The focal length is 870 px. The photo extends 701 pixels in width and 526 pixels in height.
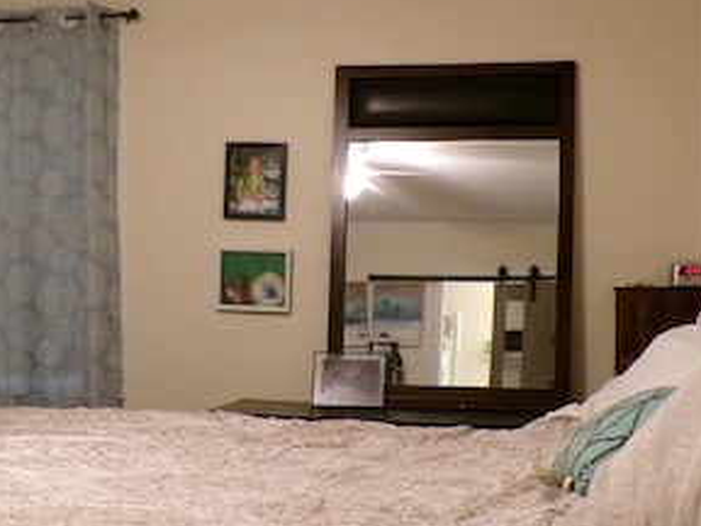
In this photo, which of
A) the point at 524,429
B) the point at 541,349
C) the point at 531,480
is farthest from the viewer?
the point at 541,349

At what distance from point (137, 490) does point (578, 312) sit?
7.88 ft

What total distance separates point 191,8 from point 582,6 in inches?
65.3

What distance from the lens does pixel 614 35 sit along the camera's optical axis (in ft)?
11.8

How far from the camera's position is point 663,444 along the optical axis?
103 cm

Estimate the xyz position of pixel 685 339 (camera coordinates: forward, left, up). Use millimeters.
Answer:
(1887, -739, -171)

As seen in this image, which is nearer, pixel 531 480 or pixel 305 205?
pixel 531 480

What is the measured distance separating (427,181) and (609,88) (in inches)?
32.4

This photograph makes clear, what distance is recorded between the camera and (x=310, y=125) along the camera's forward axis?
3807mm

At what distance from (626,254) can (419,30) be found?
1261 millimetres

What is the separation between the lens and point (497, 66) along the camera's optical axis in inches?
143

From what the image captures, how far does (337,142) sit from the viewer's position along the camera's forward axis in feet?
12.3

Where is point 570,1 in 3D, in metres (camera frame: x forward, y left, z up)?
(3.62, -0.90, 1.05)

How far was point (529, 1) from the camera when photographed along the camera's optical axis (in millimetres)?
3649

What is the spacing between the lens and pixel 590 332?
3.53 meters

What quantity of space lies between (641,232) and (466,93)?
92 centimetres

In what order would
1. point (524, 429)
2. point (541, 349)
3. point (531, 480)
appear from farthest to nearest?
point (541, 349) > point (524, 429) > point (531, 480)

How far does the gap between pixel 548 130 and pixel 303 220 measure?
1088 mm

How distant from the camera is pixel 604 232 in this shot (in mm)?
3542

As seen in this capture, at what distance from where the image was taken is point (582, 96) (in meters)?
3.60

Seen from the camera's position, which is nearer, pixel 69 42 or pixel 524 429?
pixel 524 429

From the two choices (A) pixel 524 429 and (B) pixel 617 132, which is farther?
(B) pixel 617 132

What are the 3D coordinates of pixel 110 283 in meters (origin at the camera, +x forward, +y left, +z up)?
(3.82, 1.03, -0.10)
